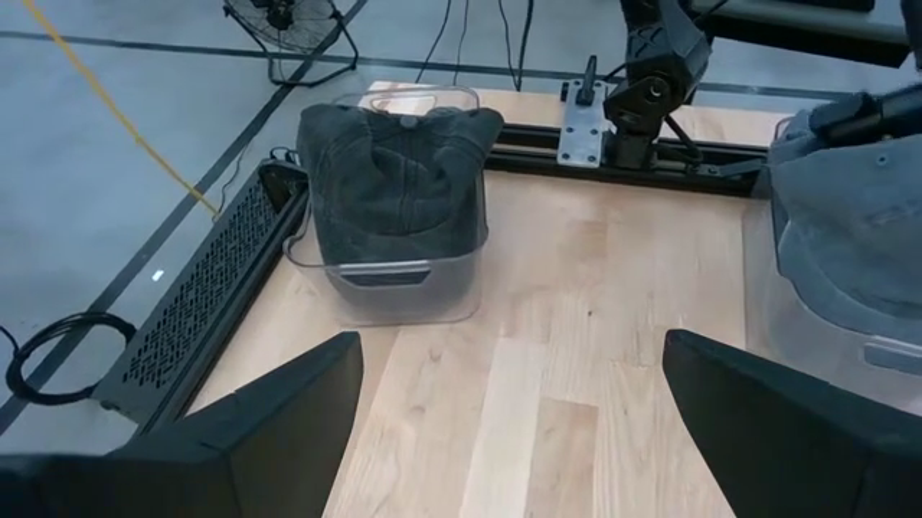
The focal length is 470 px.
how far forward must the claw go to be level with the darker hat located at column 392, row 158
13.1 inches
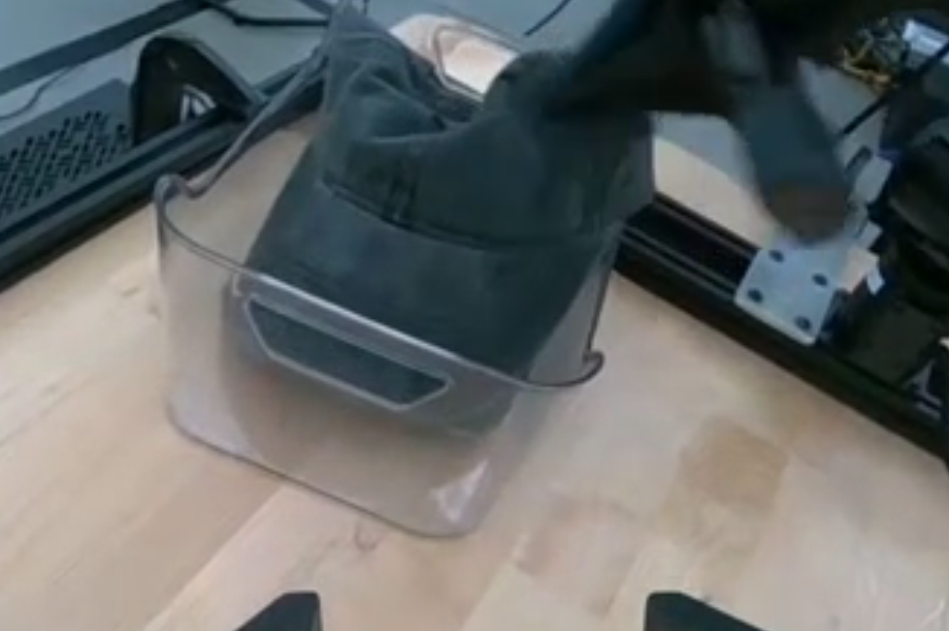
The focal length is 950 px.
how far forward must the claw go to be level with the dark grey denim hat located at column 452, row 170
11.9 inches
